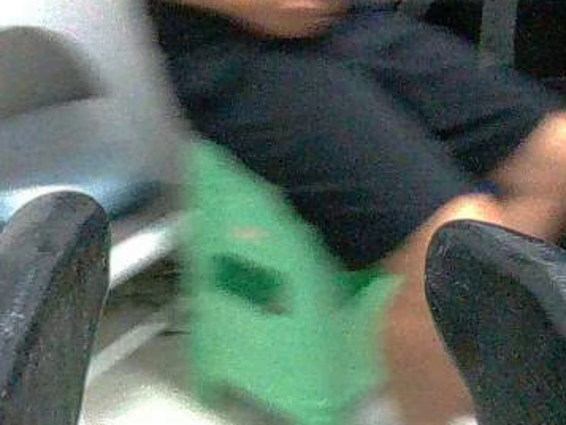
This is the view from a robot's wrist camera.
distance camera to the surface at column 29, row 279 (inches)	2.7
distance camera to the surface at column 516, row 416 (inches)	3.2
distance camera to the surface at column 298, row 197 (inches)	32.8
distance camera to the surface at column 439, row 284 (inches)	4.2
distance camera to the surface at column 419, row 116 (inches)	37.0
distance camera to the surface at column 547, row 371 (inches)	2.9
